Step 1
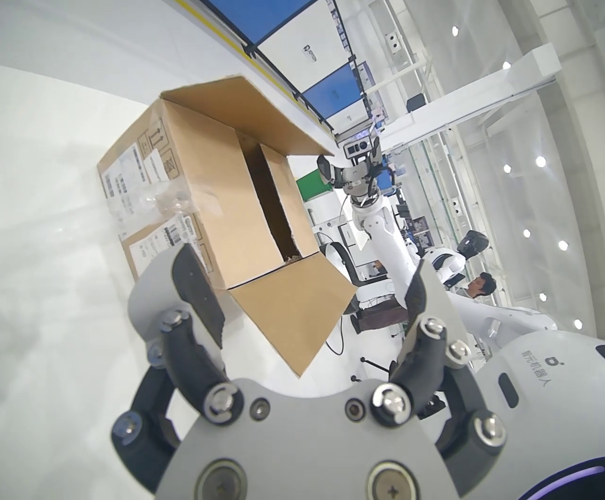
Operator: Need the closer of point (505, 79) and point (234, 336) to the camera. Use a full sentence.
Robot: In the depth comparison of point (505, 79) and point (234, 336), the closer one is point (234, 336).
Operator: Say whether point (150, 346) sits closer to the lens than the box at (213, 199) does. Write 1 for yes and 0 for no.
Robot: 1
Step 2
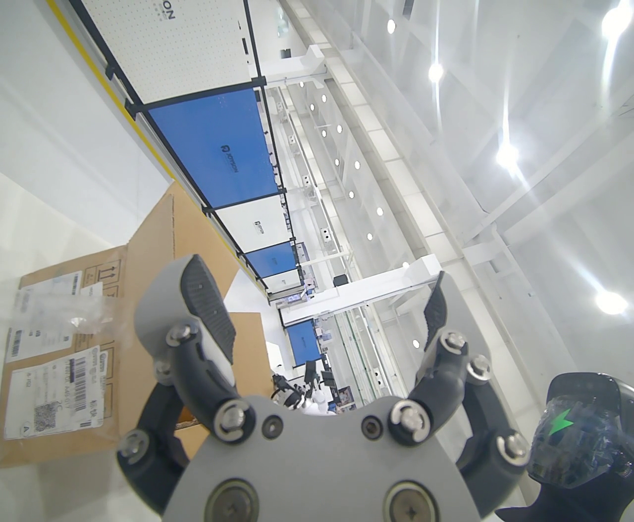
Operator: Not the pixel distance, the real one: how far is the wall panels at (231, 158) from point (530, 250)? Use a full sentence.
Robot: A string stretched from the wall panels at (231, 158) to point (530, 250) would measure 196.6 inches.
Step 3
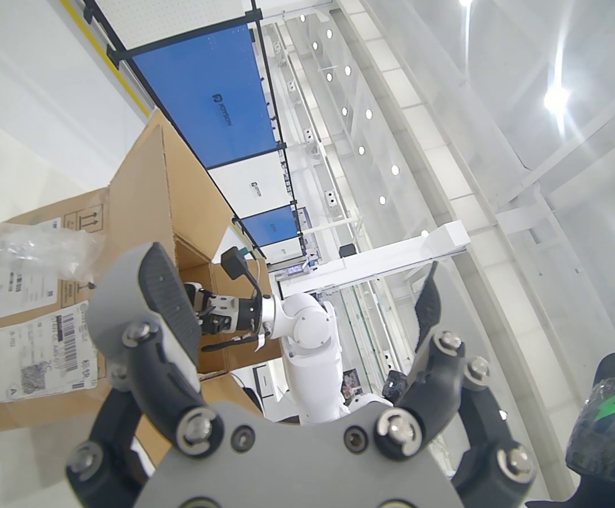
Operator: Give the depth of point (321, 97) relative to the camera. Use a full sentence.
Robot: From where the picture was taken, point (321, 97) is about 312.4 inches away.
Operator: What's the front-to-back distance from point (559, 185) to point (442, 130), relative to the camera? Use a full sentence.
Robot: Depth-wise, point (442, 130) exceeds point (559, 185) by 57.8 inches.
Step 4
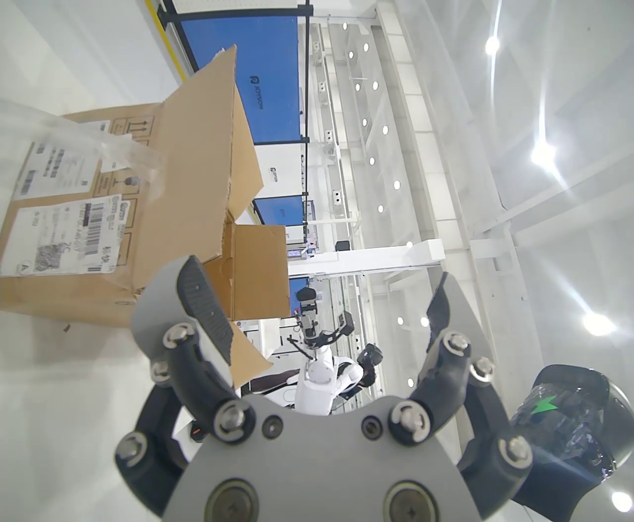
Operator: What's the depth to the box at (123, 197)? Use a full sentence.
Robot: The box at (123, 197) lies at roughly 9.1 inches from the camera.
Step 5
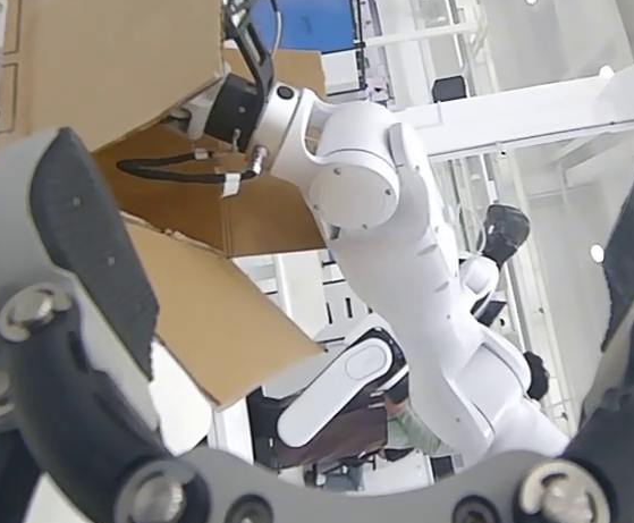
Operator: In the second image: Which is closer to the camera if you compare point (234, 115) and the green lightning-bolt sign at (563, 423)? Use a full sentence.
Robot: Between point (234, 115) and the green lightning-bolt sign at (563, 423), the lens is nearest to the green lightning-bolt sign at (563, 423).
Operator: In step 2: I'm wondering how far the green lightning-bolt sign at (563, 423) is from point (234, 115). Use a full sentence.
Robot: A string stretched from point (234, 115) to the green lightning-bolt sign at (563, 423) would measure 108.2 inches.
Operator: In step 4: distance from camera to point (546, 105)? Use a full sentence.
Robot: The depth of point (546, 105) is 117.8 inches.
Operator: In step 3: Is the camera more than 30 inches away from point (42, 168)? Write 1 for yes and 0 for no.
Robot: 0
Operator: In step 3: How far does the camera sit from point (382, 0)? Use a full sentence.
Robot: The z-distance from the camera to point (382, 0) is 221.4 inches.
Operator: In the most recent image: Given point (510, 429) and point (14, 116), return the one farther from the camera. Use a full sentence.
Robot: Between point (510, 429) and point (14, 116), the one lying at greater depth is point (510, 429).
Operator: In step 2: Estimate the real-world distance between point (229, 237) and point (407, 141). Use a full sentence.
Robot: Point (407, 141) lies at a distance from point (229, 237) of about 188.3 inches.
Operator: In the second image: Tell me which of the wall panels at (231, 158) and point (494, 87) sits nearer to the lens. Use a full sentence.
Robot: Between the wall panels at (231, 158) and point (494, 87), the one that comes first in depth is the wall panels at (231, 158).
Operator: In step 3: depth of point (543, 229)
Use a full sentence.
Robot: The estimated depth of point (543, 229) from the camera is 163.4 inches.
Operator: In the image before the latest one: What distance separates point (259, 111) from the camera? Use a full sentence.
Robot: From the lens, point (259, 111) is about 101.7 inches away.
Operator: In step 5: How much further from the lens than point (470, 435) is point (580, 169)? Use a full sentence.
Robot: Point (580, 169) is farther from the camera than point (470, 435) by 213.5 inches.
